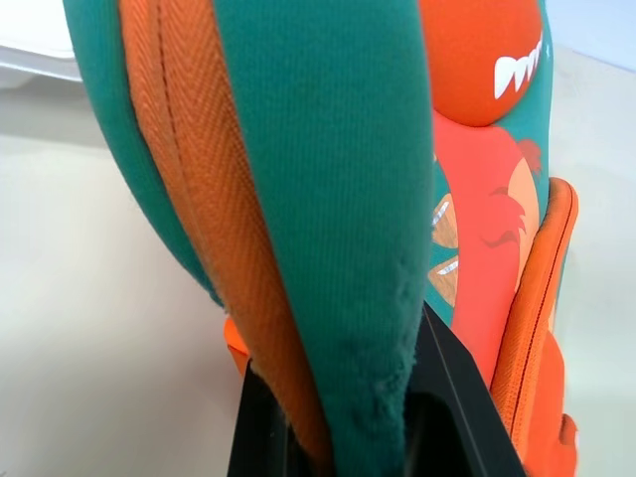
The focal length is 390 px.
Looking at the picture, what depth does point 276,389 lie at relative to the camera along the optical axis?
60 mm

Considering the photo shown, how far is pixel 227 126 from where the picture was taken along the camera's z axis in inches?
2.21

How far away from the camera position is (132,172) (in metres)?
0.063

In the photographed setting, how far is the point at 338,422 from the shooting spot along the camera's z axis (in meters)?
0.059

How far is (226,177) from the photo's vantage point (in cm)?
5.6

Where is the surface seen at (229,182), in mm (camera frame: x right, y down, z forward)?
(-12, -8, 57)

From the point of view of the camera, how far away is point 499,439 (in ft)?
0.183

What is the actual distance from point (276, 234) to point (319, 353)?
1.8 centimetres

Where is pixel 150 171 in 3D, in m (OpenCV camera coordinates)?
(-0.025, -0.011, 0.062)

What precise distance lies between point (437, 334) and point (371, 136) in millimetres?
39

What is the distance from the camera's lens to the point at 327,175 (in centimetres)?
5.4

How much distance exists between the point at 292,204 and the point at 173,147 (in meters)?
0.020

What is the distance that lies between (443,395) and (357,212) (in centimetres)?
3.1

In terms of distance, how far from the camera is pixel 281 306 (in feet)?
0.191

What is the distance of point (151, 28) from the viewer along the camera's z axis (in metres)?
0.055

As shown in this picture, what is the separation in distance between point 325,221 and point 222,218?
1.5 cm

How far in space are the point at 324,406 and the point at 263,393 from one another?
1.0 cm

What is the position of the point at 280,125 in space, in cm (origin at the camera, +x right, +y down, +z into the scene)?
(-0.4, -1.6, 5.4)
